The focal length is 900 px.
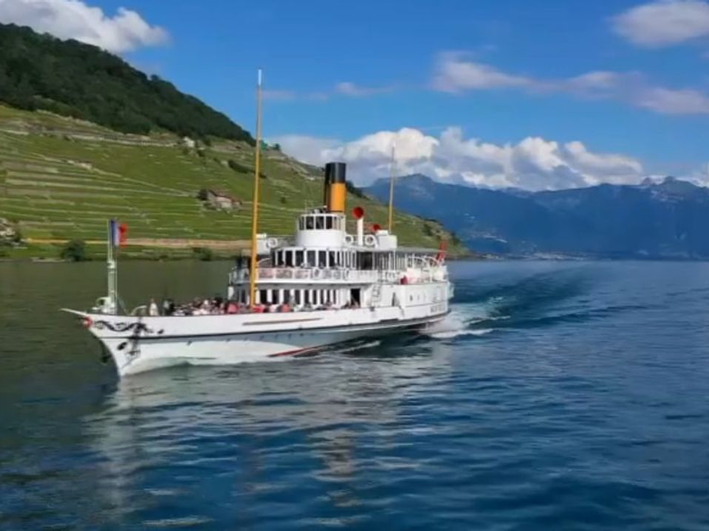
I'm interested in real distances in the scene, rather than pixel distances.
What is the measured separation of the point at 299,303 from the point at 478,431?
24429 millimetres

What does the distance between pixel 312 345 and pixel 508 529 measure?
31.5m

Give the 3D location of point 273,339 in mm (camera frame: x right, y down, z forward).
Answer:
(-4601, 4223, 51236)

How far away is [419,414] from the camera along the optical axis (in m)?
37.3

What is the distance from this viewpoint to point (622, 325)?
79263 millimetres

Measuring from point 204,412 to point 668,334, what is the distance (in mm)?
46879

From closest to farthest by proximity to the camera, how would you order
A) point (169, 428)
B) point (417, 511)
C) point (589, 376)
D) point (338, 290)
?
1. point (417, 511)
2. point (169, 428)
3. point (589, 376)
4. point (338, 290)

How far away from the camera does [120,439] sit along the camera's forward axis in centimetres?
3180

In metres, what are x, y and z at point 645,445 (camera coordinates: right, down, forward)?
(10.26, 6.34, 32.26)

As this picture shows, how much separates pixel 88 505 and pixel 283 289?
32.3 m

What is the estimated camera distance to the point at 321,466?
2893cm

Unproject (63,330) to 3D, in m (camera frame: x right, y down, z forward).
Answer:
(-21.42, 4.77, 65.85)

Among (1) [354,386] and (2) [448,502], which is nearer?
(2) [448,502]

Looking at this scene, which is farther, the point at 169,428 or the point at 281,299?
the point at 281,299

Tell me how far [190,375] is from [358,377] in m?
8.65

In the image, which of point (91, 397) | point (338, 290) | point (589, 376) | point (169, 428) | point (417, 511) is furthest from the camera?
point (338, 290)

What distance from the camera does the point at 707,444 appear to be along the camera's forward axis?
107ft

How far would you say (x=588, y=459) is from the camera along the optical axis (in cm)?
3004

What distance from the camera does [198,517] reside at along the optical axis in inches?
939

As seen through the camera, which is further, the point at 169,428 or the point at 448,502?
the point at 169,428

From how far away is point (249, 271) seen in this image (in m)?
56.8

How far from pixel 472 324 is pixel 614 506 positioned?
5216 centimetres

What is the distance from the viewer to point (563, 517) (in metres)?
24.4
